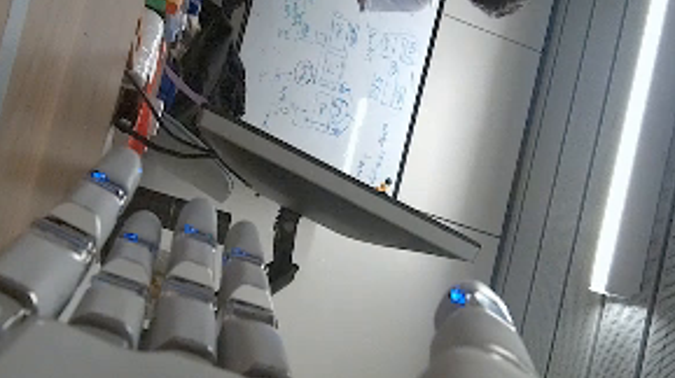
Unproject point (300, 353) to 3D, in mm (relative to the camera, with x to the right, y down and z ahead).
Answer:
(-175, 696, 2300)

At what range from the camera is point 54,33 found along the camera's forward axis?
0.920 feet

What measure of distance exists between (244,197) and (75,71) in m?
1.87

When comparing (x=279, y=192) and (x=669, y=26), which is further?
(x=669, y=26)

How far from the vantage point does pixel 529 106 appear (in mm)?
2619

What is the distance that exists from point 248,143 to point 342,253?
1824 mm

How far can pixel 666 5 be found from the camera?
1877 mm

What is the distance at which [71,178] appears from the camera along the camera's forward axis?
15.14 inches

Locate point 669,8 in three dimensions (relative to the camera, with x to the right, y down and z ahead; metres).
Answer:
(1.086, -0.545, 1.880)

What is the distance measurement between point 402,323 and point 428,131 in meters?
0.83

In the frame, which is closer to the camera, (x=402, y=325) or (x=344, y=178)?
(x=344, y=178)

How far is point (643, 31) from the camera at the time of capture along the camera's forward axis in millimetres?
1907

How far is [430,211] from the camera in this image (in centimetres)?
245.6

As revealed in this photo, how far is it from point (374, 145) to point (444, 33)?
68.0 centimetres

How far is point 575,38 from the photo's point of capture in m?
2.46

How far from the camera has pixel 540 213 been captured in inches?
91.96

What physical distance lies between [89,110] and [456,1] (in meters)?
2.36

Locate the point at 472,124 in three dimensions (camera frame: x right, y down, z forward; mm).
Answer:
(622, -269, 2525)

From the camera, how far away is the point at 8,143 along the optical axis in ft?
0.82

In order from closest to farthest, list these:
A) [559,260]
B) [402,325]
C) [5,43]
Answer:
1. [5,43]
2. [559,260]
3. [402,325]

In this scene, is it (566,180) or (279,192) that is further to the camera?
(566,180)

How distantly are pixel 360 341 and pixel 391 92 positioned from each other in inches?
41.13

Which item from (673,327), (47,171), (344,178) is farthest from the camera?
(673,327)
